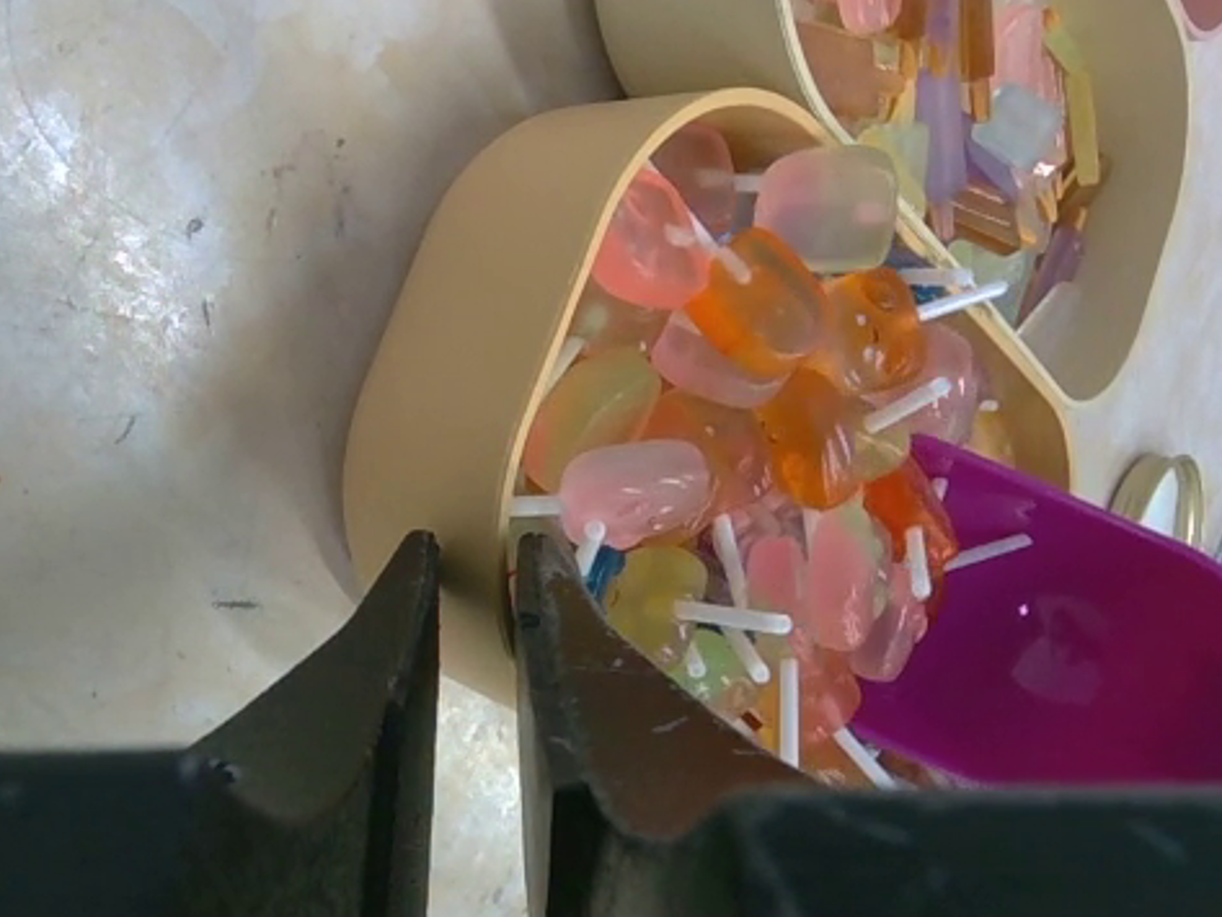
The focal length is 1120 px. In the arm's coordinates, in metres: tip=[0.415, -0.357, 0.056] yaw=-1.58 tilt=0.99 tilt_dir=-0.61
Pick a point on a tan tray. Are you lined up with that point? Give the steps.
Tan tray: pixel (520, 223)
Spot straight below the gripper: (480, 563)
Error right in the picture ~ 0.011 m
Error up in the picture ~ 0.046 m
Picture right, in the arm's axes = (cos(yaw), sin(yaw)) = (cos(-1.58), sin(-1.58)) = (-0.009, -1.000)
Picture up, in the arm's axes = (-sin(yaw), cos(yaw)) = (1.000, -0.009)
Move = error right * picture right + error up * picture up = 0.011 * (-0.009, -1.000) + 0.046 * (1.000, -0.009) = (0.046, -0.011) m
Goal = tip + move = (0.415, -0.357) + (0.046, -0.011) = (0.461, -0.368) m
Length of the move = sqrt(0.046**2 + (-0.011)**2) = 0.047 m
Lined up (within 0.02 m)? 0.047 >= 0.02, so no
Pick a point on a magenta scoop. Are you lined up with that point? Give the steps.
Magenta scoop: pixel (1104, 670)
Spot straight below the gripper: (480, 563)
Error right in the picture ~ 0.135 m
Error up in the picture ~ -0.037 m
Picture right, in the arm's axes = (cos(yaw), sin(yaw)) = (cos(-1.58), sin(-1.58)) = (-0.009, -1.000)
Picture up, in the arm's axes = (-sin(yaw), cos(yaw)) = (1.000, -0.009)
Move = error right * picture right + error up * picture up = 0.135 * (-0.009, -1.000) + (-0.037) * (1.000, -0.009) = (-0.038, -0.135) m
Goal = tip + move = (0.415, -0.357) + (-0.038, -0.135) = (0.377, -0.492) m
Length of the move = sqrt((-0.038)**2 + (-0.135)**2) = 0.140 m
Lined up (within 0.02 m)? 0.140 >= 0.02, so no
